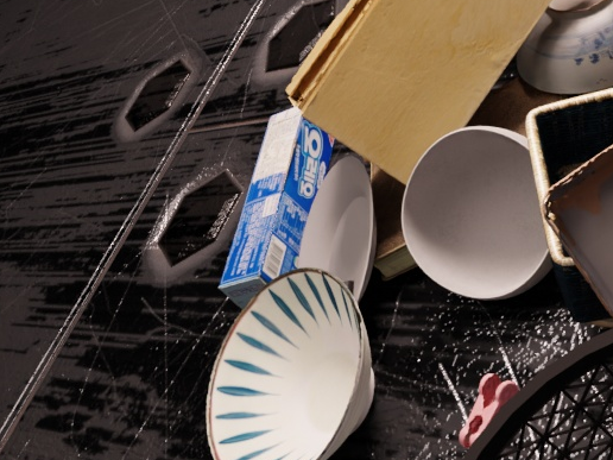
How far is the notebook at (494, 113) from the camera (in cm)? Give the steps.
Endpoints: (546, 93), (381, 278)
Real size: about 22.3 cm
Size in the image = sqrt((546 - 381)^2 + (278 - 93)^2) = 248 px
Focal length: about 1090 px
Distance = focal length * real size / size in the image = 1090 * 22.3 / 248 = 98.0 cm
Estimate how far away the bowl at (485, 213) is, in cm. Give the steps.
Endpoints: (476, 126), (476, 300)
Real size: about 13.6 cm
Size in the image = 300 - 126 = 174 px
Distance = focal length * real size / size in the image = 1090 * 13.6 / 174 = 85.2 cm
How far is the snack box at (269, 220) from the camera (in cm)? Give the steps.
Endpoints: (303, 116), (242, 308)
Real size: about 20.2 cm
Size in the image = sqrt((303 - 242)^2 + (308 - 116)^2) = 201 px
Distance = focal length * real size / size in the image = 1090 * 20.2 / 201 = 109.5 cm
